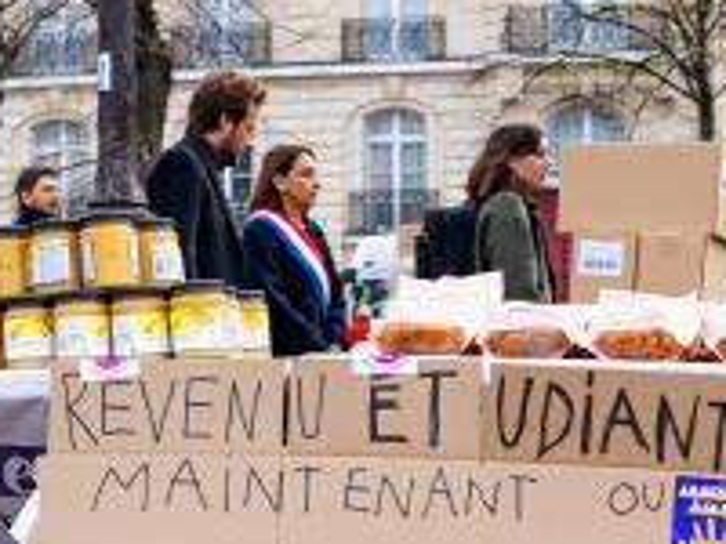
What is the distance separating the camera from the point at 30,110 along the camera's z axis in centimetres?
2274

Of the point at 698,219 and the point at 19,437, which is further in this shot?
the point at 698,219

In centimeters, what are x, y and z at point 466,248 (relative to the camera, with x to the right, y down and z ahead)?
(48, -10, 594)

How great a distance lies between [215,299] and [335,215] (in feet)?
64.7

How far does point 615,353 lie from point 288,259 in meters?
1.81

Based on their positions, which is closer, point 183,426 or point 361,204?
point 183,426

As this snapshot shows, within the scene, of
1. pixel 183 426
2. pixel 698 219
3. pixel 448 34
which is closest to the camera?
pixel 183 426

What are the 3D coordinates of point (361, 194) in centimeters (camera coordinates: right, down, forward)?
(-4, -131, 2207)

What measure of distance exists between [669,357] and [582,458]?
298 millimetres

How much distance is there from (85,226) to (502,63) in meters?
19.1

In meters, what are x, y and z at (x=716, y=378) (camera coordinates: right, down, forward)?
(0.62, 0.19, 2.25)

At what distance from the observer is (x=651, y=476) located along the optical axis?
2261 mm

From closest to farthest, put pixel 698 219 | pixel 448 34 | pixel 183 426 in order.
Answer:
pixel 183 426 → pixel 698 219 → pixel 448 34

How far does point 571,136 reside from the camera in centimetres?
2172

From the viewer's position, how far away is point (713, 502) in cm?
224

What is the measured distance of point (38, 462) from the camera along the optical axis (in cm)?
239

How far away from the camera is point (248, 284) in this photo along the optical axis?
13.3 ft

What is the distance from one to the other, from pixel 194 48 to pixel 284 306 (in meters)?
17.9

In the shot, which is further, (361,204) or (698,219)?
(361,204)

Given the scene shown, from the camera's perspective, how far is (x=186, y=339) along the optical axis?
2456 mm

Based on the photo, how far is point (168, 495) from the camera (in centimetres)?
236

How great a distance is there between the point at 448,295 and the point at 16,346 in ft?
2.96

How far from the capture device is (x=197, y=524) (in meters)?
2.33
